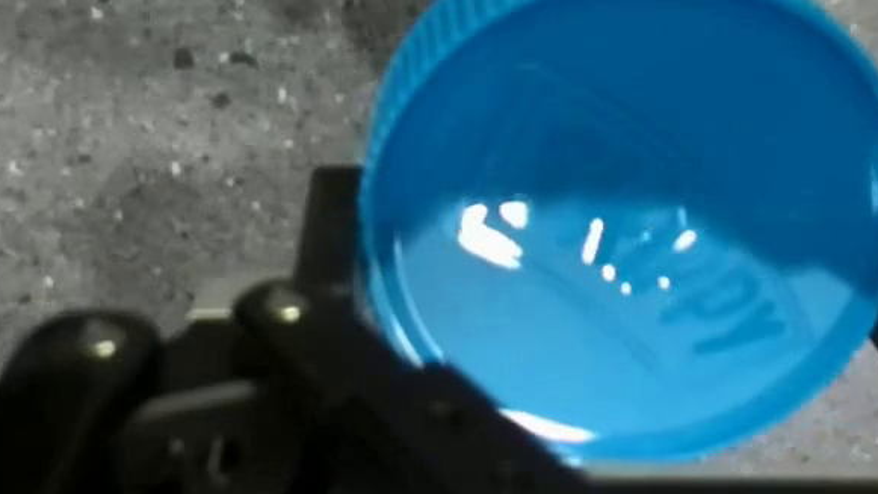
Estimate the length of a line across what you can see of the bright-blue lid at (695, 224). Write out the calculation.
Physical span ~ 7.3 cm
Edge pixels: (401, 45), (869, 331)
Apparent span = sqrt((869 - 401)**2 + (331 - 45)**2) = 548 px
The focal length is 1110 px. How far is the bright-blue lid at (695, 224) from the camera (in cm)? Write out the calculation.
Depth = focal length * physical span / apparent span = 1110 * 7.3 / 548 = 14.8 cm
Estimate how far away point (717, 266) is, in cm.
14.8
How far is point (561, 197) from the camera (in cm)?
14.7
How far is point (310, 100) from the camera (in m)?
0.213
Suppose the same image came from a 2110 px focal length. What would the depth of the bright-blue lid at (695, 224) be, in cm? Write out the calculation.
Depth = focal length * physical span / apparent span = 2110 * 7.3 / 548 = 28.1 cm
